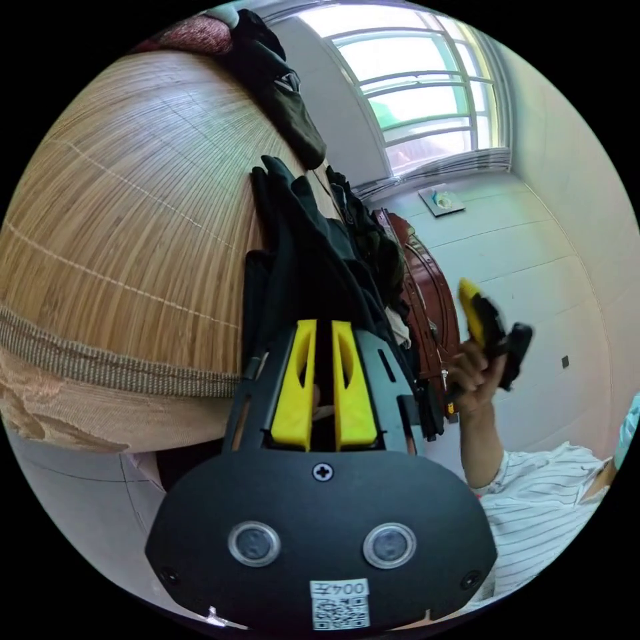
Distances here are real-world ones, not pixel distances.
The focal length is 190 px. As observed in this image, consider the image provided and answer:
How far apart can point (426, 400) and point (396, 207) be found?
2.216m

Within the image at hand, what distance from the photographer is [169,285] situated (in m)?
0.080

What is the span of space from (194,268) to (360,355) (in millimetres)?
111

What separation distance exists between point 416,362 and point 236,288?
113.1 centimetres

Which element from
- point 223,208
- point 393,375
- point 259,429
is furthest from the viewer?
point 223,208

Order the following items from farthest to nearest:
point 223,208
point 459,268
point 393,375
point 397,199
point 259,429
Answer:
1. point 397,199
2. point 459,268
3. point 223,208
4. point 393,375
5. point 259,429

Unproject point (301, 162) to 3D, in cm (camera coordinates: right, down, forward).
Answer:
(-6.1, -47.0, 41.4)

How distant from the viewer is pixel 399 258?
0.728m

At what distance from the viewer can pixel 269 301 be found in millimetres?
129

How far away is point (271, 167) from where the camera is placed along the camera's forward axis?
0.176 m

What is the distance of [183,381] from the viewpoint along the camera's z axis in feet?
0.248

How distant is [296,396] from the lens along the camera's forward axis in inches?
2.93

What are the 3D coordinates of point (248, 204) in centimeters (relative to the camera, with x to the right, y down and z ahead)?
(-7.7, -12.7, 16.2)

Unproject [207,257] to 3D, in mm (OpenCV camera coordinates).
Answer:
(-77, -47, 108)

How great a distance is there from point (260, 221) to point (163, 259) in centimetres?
12.4

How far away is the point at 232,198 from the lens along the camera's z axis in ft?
0.462

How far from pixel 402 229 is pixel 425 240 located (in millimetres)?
281

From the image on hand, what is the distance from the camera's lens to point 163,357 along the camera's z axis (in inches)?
2.74

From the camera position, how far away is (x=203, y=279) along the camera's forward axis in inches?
3.99

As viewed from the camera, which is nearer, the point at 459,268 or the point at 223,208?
the point at 223,208

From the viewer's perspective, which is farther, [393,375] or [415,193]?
[415,193]

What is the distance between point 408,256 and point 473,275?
2.226 ft
